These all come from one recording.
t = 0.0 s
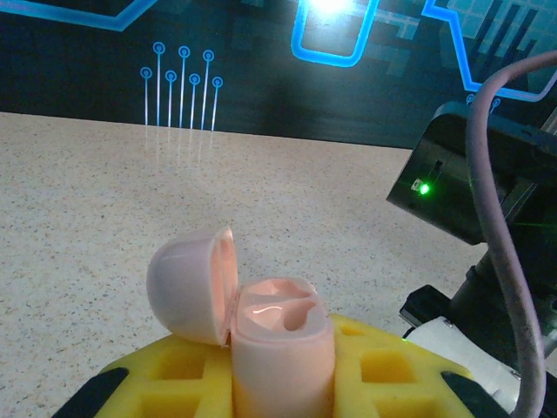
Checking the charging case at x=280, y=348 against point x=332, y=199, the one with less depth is the charging case at x=280, y=348.
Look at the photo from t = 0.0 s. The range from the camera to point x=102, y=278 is 12in.
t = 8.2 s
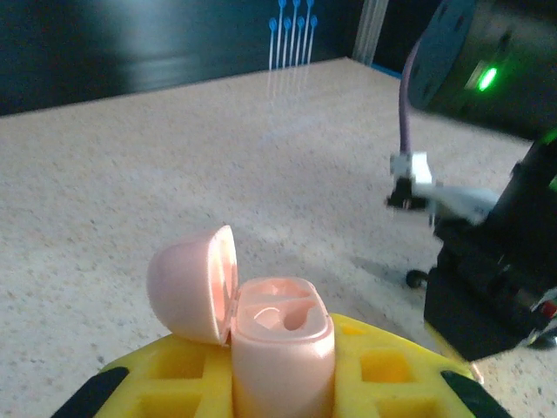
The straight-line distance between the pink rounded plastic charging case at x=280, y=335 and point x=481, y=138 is 24in.
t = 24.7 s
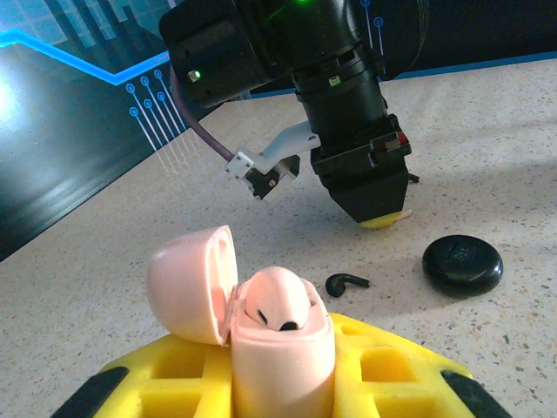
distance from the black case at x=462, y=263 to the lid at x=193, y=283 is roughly 8in
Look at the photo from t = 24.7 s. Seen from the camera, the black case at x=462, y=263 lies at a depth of 9in.
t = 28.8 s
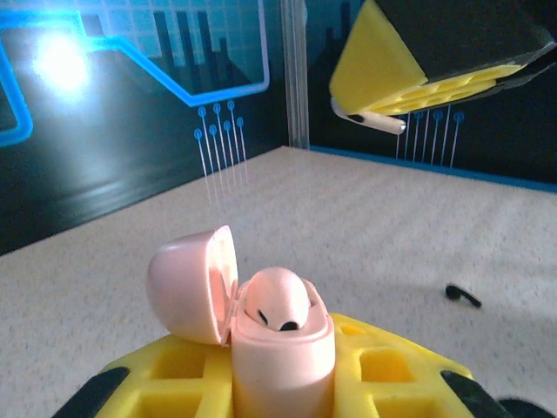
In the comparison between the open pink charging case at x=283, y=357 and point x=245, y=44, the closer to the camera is the open pink charging case at x=283, y=357.
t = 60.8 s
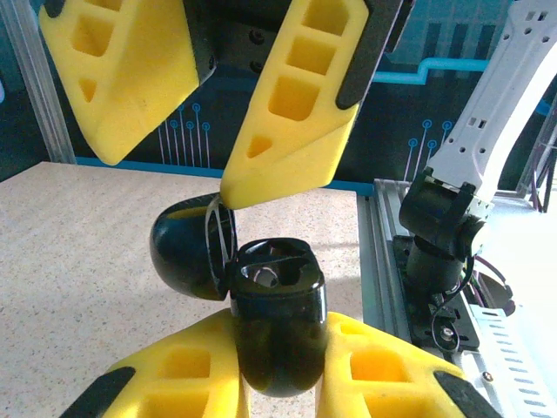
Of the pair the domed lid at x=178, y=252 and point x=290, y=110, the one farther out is point x=290, y=110.
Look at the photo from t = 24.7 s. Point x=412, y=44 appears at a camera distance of 24in.
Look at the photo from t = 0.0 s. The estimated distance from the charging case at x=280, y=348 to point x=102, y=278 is 12in.
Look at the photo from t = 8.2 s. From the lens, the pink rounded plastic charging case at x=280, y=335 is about 2in away.
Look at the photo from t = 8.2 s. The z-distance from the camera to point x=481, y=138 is 21in.
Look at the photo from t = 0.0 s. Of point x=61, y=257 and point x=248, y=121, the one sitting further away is point x=248, y=121.
